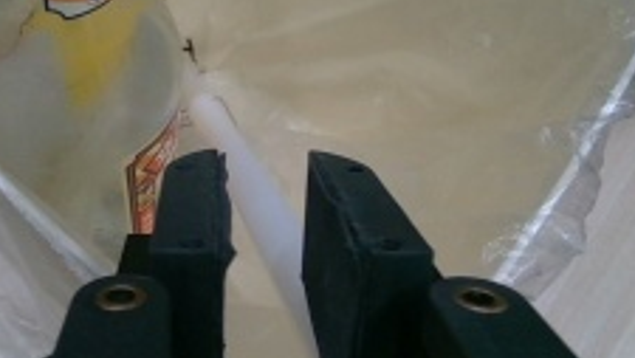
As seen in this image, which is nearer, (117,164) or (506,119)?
(117,164)

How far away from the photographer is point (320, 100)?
0.274 m

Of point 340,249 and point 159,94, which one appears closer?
point 340,249

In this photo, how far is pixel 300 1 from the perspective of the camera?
24.9 cm

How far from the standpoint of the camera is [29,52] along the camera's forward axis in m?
0.125

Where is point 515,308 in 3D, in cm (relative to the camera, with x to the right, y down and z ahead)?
(2.2, 1.5, 7.5)

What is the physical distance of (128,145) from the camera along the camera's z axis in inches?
5.98

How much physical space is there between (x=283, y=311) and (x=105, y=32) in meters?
0.161

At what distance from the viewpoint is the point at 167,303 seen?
69mm

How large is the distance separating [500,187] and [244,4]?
0.154 meters

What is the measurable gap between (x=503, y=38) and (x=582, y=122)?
0.218ft

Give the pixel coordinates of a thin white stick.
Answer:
[252, 207]

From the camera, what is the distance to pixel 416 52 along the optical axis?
0.233 m

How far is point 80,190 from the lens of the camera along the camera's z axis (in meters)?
0.150

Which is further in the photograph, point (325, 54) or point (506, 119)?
point (325, 54)

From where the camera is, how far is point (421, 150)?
24.7cm

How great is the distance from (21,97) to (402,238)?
0.096 meters

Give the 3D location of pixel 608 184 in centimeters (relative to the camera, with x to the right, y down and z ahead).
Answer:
(14.2, 0.3, 33.2)
